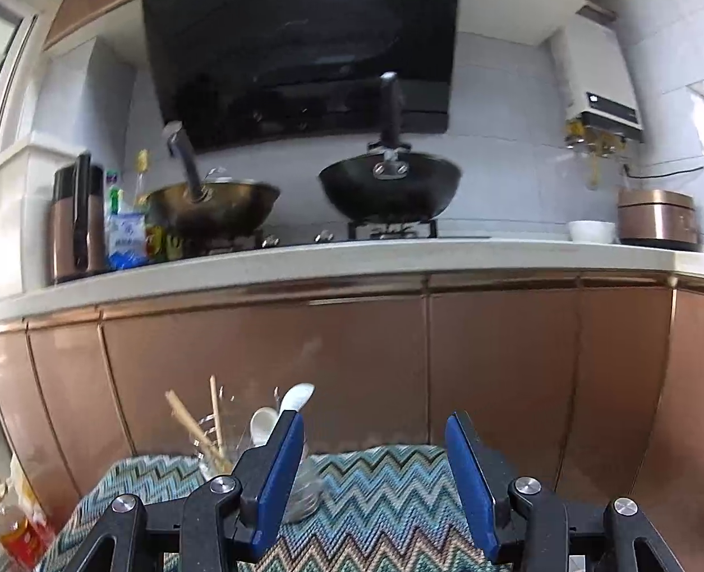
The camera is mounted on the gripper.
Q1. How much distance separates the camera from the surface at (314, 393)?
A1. 51.7cm

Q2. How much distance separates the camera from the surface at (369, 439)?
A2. 52.7cm

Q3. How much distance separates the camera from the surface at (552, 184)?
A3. 106.1cm

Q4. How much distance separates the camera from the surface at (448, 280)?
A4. 50.4cm

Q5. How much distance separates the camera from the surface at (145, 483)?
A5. 42.4cm

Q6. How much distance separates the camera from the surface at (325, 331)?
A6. 50.7cm

